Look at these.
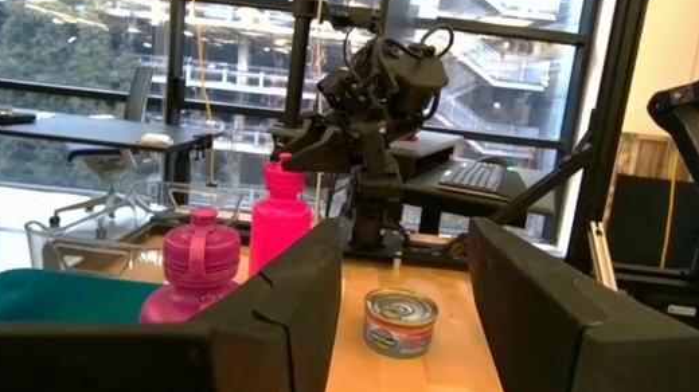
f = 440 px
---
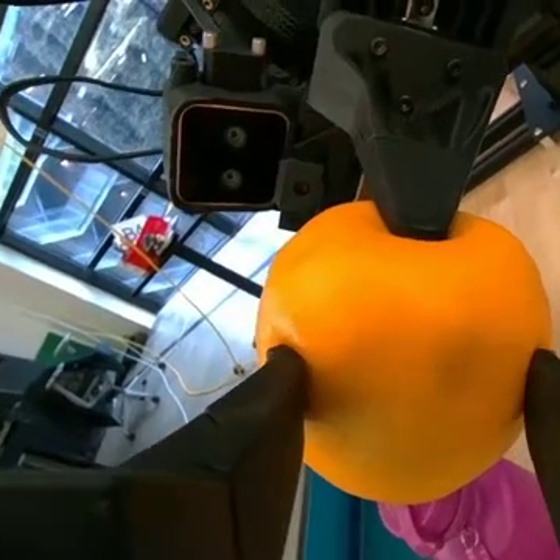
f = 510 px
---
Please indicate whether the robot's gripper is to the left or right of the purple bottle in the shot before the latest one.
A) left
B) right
B) right
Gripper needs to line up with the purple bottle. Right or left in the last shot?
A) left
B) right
B) right
